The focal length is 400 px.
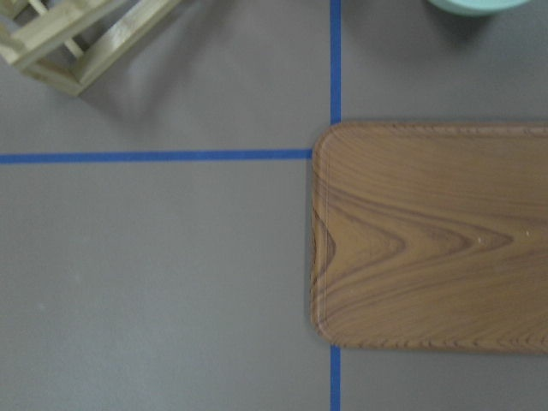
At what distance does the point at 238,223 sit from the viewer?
1.304 ft

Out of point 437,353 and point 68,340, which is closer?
point 437,353

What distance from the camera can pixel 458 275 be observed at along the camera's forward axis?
0.372 meters

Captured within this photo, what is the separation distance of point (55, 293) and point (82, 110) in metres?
0.192

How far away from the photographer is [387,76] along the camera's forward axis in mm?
378

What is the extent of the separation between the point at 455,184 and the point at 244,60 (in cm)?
23.1

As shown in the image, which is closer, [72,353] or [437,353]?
[437,353]

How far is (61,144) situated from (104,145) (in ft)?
0.150

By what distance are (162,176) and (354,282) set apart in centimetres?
21.6

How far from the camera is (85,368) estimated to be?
1.374 feet

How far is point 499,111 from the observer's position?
1.214 feet

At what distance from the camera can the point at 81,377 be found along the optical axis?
420 millimetres

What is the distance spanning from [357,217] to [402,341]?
0.126 m

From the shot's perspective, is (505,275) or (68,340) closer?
(505,275)

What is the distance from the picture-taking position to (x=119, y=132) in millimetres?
402

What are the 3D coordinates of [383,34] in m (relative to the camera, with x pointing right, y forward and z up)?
(0.102, 0.375, 0.163)

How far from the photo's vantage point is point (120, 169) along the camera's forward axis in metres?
0.404

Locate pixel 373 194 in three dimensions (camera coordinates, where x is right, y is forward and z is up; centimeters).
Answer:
(9.3, 37.3, 1.2)

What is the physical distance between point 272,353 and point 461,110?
0.977ft

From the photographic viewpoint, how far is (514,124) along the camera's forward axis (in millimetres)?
363

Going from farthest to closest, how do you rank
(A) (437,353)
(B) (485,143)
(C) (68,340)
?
1. (C) (68,340)
2. (A) (437,353)
3. (B) (485,143)

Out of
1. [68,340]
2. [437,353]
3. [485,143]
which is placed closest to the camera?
[485,143]

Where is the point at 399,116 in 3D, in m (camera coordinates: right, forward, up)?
(0.119, 0.379, 0.087)
